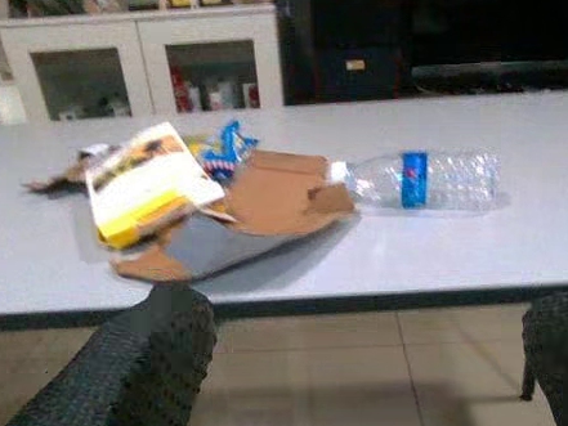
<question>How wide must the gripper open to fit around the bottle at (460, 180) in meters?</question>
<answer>0.049 m</answer>
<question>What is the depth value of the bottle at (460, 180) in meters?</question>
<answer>0.462 m</answer>
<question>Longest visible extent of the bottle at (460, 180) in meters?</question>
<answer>0.139 m</answer>
